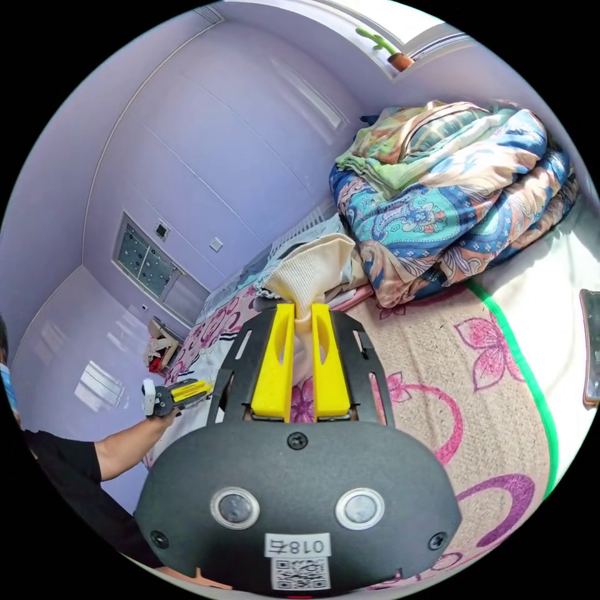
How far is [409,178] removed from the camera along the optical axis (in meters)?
0.222

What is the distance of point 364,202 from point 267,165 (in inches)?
38.20

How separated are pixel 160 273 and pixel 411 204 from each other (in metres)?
2.104

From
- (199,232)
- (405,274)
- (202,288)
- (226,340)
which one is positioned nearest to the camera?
(405,274)

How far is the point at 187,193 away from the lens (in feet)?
3.295

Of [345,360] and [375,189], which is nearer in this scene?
[345,360]

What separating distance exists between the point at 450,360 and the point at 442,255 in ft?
0.427

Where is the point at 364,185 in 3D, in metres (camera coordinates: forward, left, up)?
(0.380, -0.163, 0.313)

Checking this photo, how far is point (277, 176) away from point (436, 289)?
46.33 inches

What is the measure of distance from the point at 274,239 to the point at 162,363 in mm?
2041

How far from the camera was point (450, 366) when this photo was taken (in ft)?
0.508

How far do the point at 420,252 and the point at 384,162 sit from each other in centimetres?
30.7

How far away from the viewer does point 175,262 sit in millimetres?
1398

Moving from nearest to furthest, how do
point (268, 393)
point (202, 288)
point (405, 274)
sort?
point (268, 393), point (405, 274), point (202, 288)

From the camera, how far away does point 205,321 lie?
3.524 feet

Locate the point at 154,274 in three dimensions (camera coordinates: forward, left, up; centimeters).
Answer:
(150.2, 160.7, 33.8)

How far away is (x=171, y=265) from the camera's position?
142.6cm

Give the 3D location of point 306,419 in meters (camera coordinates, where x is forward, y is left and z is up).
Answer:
(0.233, -0.007, -0.169)

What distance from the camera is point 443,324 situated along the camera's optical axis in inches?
7.44

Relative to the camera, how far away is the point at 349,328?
3.73 inches

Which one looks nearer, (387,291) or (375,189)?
(387,291)

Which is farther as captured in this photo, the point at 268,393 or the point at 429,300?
the point at 429,300

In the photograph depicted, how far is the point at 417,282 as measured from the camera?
21.7 cm
